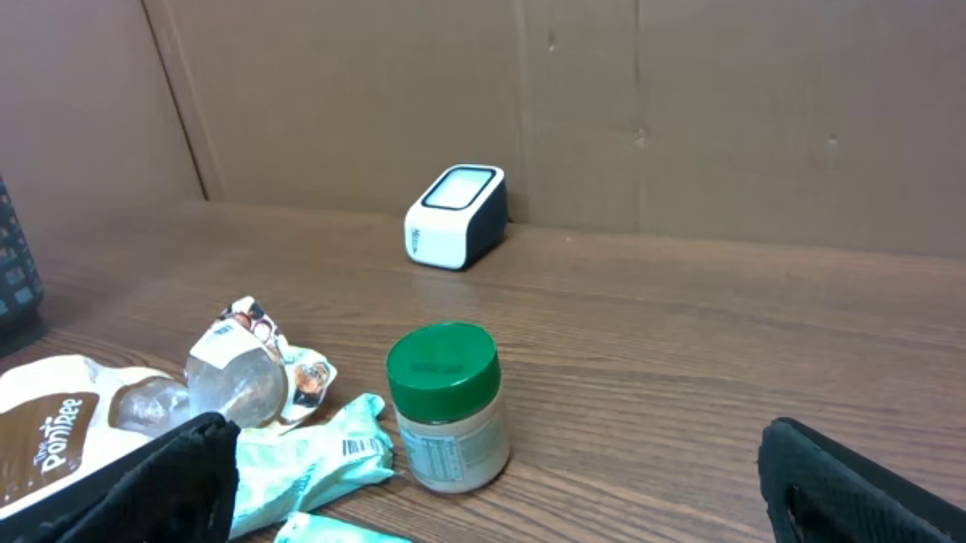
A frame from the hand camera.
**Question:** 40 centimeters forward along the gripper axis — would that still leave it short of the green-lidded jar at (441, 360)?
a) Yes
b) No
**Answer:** b

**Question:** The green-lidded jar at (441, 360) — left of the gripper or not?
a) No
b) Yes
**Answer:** b

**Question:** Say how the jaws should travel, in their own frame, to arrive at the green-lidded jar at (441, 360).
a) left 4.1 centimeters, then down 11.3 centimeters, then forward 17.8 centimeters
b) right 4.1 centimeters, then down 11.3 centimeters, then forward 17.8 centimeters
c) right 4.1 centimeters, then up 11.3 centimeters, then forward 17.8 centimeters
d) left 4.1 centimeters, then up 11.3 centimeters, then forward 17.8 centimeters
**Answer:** a

